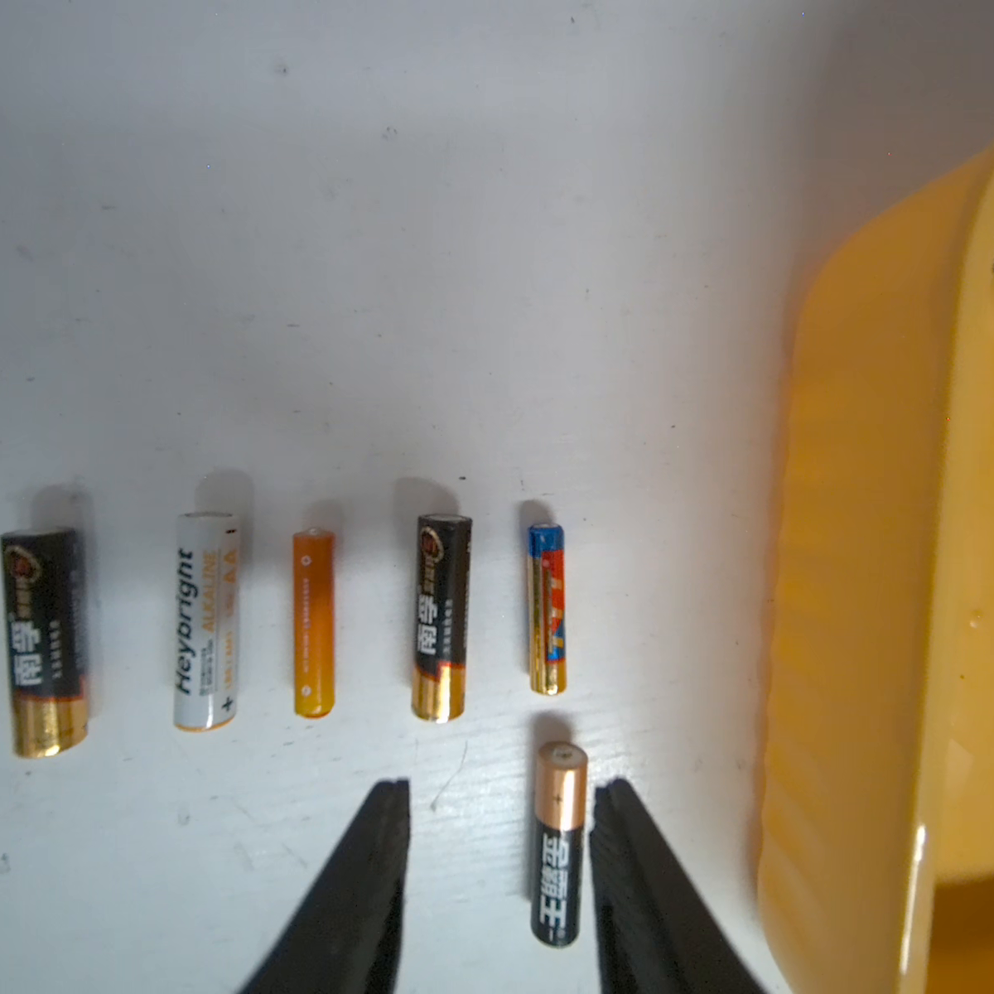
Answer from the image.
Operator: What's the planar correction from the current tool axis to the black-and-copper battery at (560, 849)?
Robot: Right by 1.4 centimeters / down by 6.0 centimeters
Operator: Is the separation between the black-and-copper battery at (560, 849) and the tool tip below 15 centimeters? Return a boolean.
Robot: True
